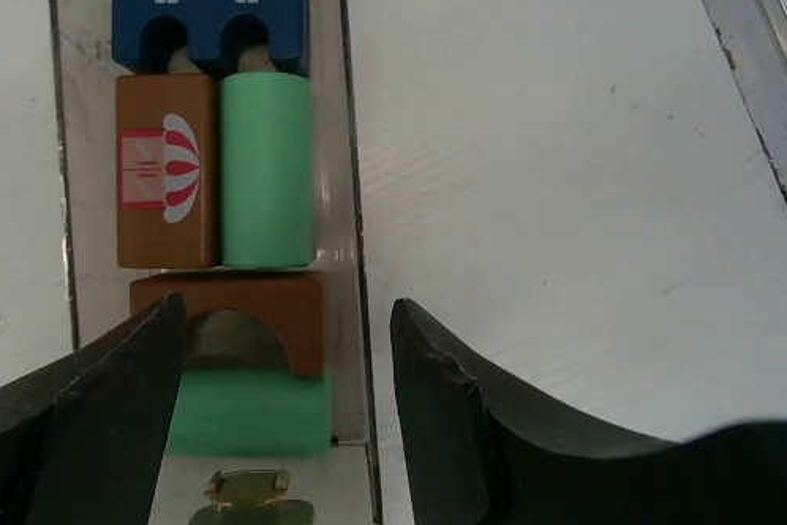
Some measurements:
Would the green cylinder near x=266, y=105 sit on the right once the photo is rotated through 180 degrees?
yes

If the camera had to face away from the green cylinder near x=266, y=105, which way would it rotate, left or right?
right

